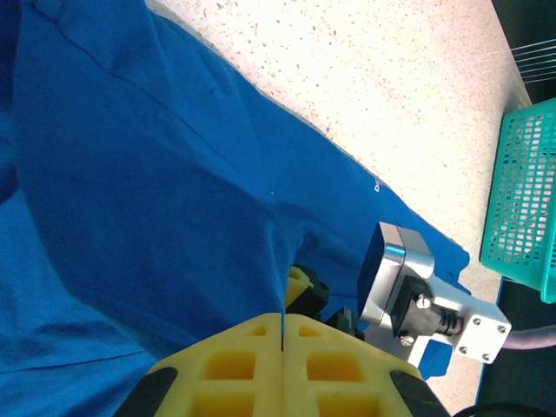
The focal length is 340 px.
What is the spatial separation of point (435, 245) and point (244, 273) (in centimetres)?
37.1

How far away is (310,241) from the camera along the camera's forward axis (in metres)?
0.284

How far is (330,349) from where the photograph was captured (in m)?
0.071

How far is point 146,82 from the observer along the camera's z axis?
17.0 cm

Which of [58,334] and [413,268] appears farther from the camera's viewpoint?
[58,334]

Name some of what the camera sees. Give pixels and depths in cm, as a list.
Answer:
- blue cloth (268, 291): 17.0 cm

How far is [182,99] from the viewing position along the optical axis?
183 millimetres

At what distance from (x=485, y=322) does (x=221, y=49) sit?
21.3 cm

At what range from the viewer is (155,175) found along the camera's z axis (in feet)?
0.553

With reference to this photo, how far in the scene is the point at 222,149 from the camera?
0.203 meters

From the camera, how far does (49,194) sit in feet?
0.498

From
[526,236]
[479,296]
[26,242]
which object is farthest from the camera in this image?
[479,296]

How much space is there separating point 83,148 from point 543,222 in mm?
629

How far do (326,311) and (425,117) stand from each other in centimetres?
27.5

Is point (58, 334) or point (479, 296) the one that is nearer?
point (58, 334)

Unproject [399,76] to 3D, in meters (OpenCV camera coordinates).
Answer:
(0.133, -0.145, 0.369)

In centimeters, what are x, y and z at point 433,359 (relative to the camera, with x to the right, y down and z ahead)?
(19.2, 18.7, 41.4)

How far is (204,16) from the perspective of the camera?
213mm
